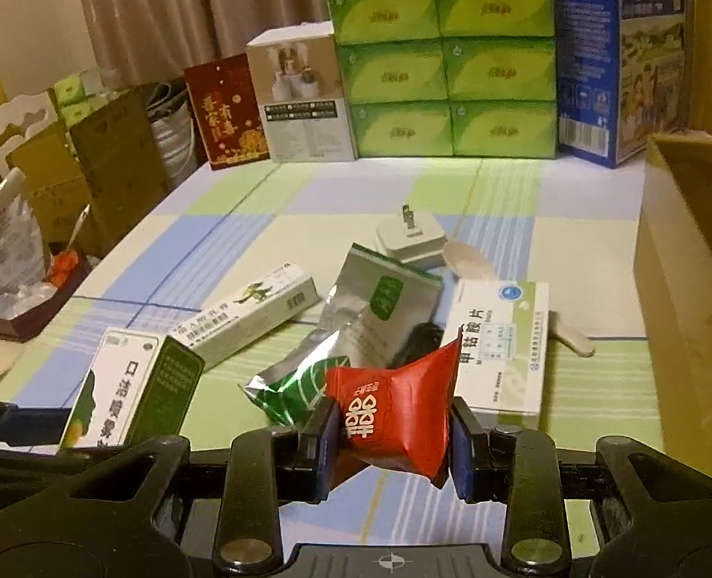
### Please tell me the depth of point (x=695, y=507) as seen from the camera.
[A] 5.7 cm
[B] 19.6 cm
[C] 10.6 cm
A

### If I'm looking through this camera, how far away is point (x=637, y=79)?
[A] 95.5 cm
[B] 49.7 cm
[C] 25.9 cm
B

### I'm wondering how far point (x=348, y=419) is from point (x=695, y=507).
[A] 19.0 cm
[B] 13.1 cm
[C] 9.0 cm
C

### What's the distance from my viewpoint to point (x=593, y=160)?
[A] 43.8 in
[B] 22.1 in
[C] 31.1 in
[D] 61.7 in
B

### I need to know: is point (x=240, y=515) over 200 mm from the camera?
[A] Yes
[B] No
B

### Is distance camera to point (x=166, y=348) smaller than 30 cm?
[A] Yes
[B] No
A

